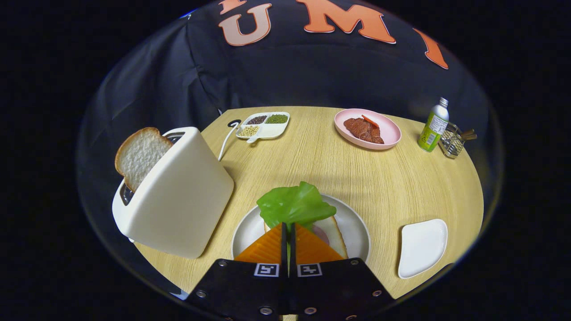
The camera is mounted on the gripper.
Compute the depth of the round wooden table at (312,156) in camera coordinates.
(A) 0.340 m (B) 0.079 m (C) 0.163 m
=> (A) 0.340 m
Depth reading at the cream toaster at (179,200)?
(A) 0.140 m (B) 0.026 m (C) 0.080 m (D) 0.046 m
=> (A) 0.140 m
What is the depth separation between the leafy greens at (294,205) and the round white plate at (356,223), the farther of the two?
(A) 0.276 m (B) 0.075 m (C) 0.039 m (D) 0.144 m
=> (C) 0.039 m
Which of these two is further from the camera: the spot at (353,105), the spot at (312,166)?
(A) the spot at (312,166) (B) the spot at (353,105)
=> (B) the spot at (353,105)
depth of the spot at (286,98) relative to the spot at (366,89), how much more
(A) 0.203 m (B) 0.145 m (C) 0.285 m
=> (A) 0.203 m
